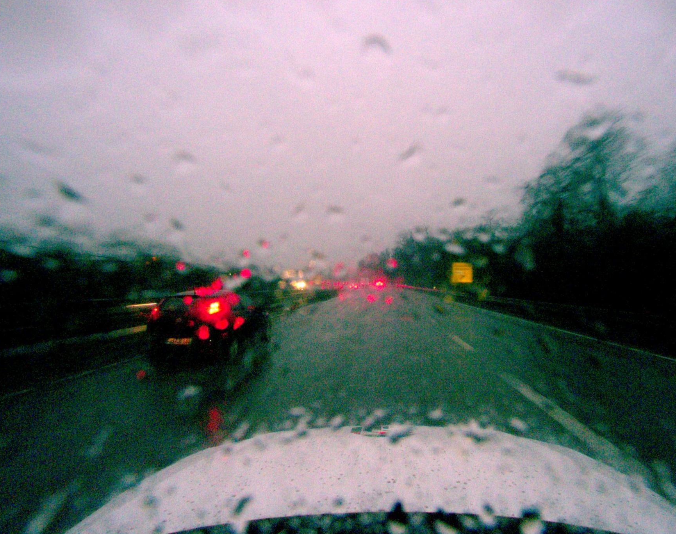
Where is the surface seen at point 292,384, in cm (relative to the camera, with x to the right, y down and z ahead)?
(-68, 182, 598)

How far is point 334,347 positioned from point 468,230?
36568 mm

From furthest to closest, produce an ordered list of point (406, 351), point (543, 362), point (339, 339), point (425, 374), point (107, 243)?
point (107, 243) > point (339, 339) > point (406, 351) > point (543, 362) > point (425, 374)

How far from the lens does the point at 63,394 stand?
5762mm

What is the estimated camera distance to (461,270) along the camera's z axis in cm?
4219

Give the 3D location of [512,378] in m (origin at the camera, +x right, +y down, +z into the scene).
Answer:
(2.79, 1.74, 5.69)

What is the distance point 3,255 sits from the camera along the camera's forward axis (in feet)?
78.9

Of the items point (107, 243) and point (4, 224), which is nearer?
point (4, 224)

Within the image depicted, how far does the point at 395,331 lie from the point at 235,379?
6490 millimetres

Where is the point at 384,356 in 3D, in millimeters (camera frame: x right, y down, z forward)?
(1016, 1861, 7846)

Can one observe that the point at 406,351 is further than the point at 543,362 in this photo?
Yes

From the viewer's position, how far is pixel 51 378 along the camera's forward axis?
240 inches

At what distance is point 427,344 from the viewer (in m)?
9.28

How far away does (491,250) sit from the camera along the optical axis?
135 feet

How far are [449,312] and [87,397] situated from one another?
39.9 m

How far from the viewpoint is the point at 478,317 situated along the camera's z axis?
41432mm

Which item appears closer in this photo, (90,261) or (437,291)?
(90,261)

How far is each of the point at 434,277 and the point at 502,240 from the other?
8.55 metres

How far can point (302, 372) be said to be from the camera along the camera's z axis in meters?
6.59

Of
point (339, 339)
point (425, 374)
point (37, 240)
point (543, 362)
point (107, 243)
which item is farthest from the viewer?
point (107, 243)

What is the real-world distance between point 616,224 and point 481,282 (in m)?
16.5

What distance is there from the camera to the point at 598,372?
6.05 m

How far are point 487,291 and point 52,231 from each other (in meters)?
38.6
